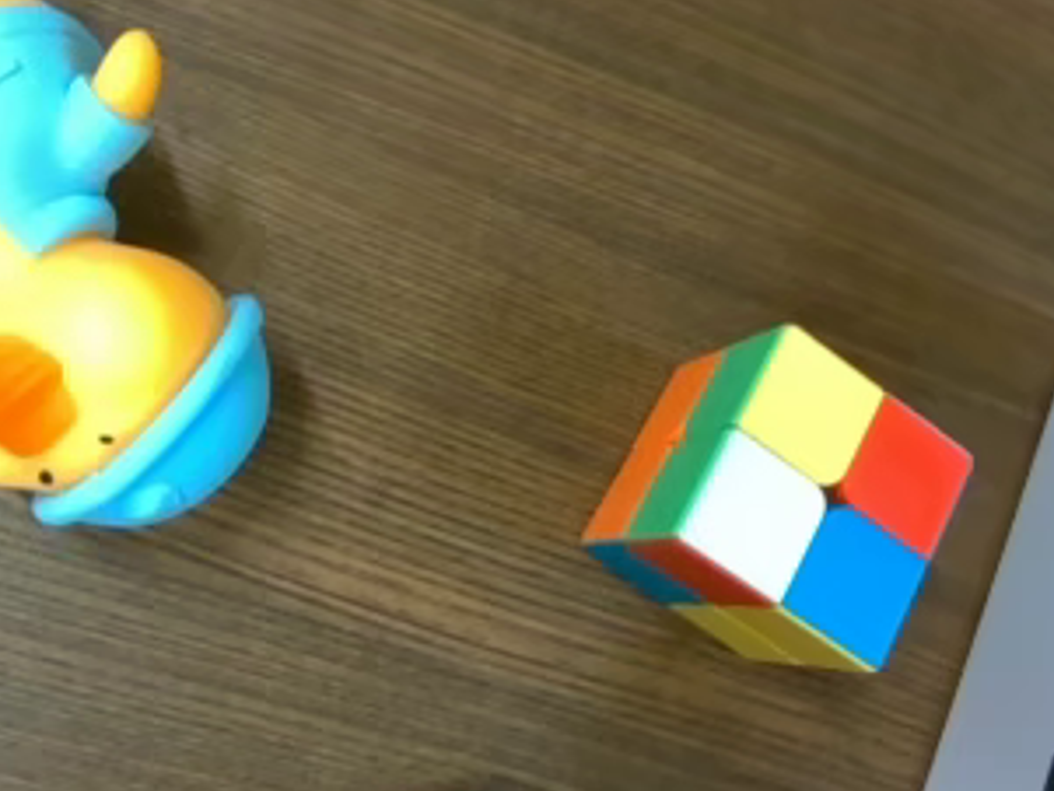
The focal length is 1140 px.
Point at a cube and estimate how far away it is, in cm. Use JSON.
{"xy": [775, 512], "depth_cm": 21.5}
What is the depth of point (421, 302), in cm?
25.4
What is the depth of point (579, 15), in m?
0.277
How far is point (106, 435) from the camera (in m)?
0.187
